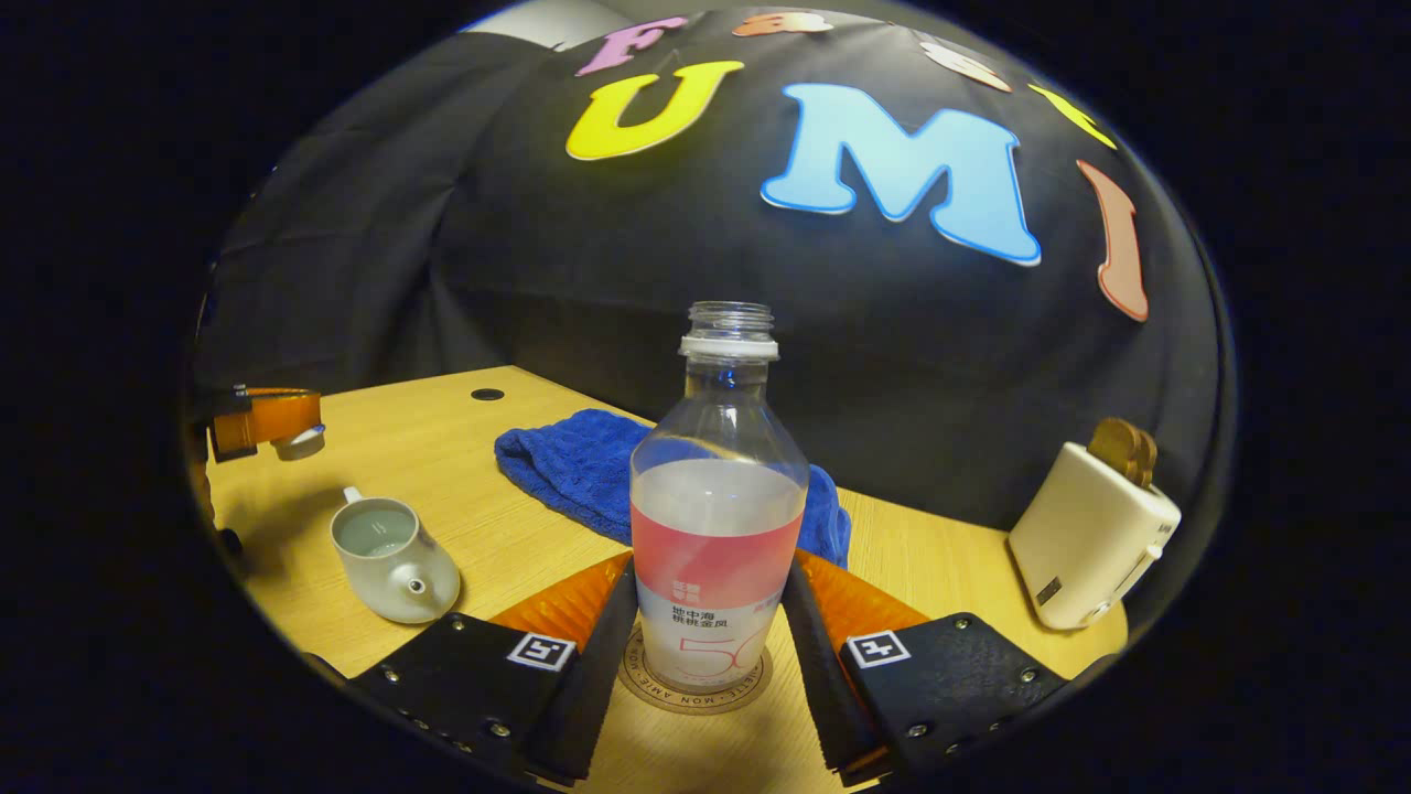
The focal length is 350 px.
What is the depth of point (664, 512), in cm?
8.6
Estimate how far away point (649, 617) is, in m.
0.097
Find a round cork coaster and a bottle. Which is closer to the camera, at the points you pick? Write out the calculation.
Round cork coaster: at (634, 652), depth ≈ 13.8 cm
Bottle: at (718, 461), depth ≈ 8.7 cm
Depths: 8.7 < 13.8
Answer: bottle
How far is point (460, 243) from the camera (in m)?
0.669
